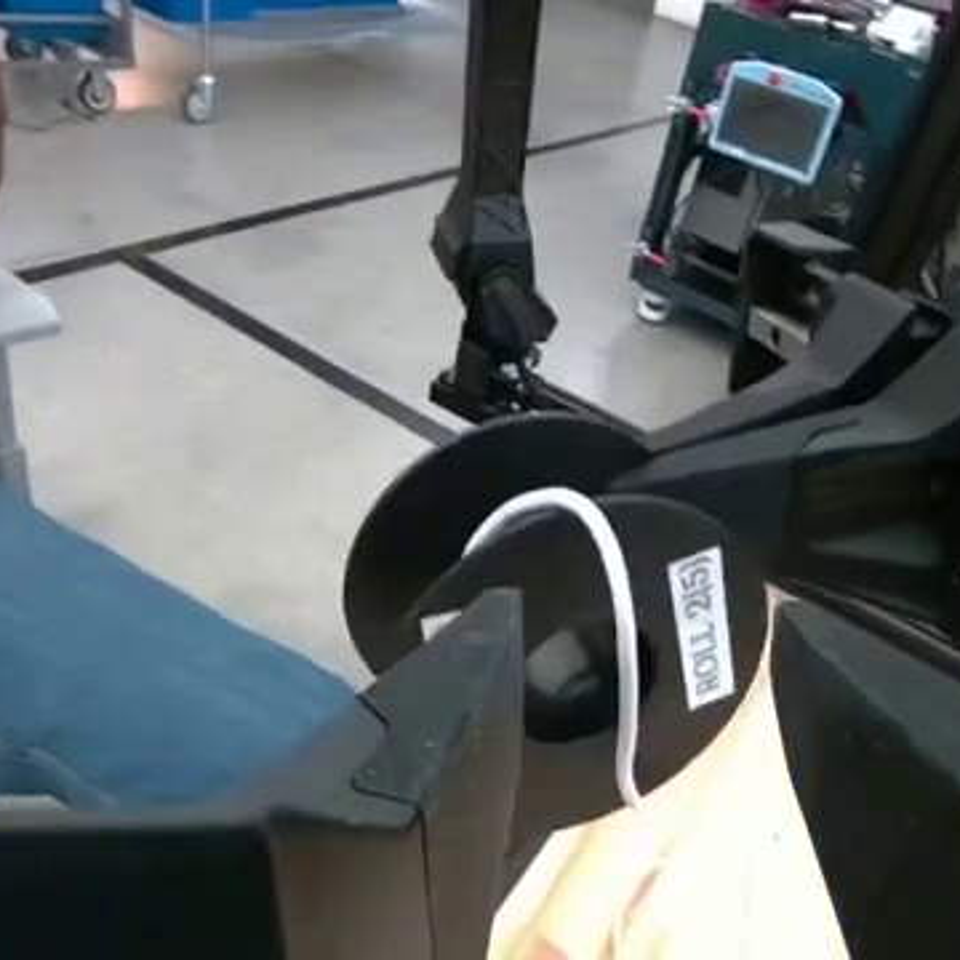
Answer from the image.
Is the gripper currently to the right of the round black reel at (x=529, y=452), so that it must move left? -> Yes.
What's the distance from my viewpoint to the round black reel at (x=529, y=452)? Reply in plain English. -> Around 0.151 m.
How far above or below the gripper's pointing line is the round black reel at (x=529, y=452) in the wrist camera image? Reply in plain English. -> Around 0.008 m up, I think.
